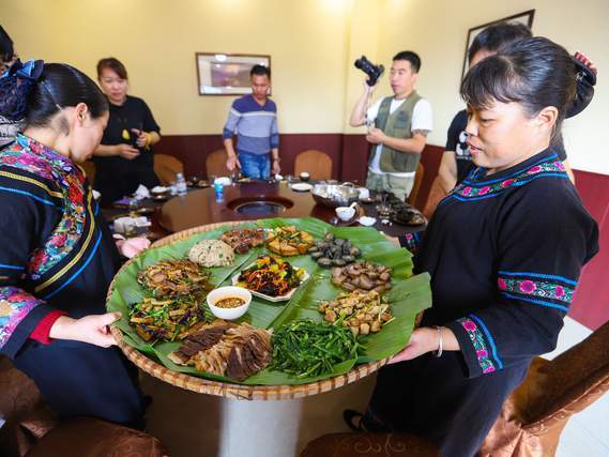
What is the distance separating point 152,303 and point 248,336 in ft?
1.75

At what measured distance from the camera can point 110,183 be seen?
3890 mm

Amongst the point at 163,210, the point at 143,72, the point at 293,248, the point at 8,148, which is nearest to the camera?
the point at 8,148

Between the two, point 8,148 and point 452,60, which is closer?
point 8,148

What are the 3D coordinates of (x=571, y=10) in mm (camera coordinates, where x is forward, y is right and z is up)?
(3183, 2544, 2092)

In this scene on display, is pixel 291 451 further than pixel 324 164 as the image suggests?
No

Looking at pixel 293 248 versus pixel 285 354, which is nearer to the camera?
pixel 285 354

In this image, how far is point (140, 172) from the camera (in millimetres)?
3994

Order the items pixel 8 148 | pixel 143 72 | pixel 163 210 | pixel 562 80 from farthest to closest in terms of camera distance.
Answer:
1. pixel 143 72
2. pixel 163 210
3. pixel 8 148
4. pixel 562 80

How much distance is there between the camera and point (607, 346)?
1362 millimetres

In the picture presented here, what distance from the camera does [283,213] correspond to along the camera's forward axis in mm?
2980

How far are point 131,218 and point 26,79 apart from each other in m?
1.53

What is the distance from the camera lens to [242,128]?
16.9ft

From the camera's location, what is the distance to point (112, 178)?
12.8 feet

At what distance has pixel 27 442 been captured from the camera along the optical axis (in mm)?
1467

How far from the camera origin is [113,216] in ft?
9.54

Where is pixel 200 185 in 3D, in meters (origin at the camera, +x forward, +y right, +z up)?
(4.00, -1.32, 0.54)

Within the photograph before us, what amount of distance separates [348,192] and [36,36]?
18.8 ft

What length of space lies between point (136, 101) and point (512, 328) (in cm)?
453

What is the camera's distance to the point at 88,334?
114cm

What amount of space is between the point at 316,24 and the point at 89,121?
6309 millimetres

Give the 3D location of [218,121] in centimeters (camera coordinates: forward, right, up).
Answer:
(652, -177, 220)

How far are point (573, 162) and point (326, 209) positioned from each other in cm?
248
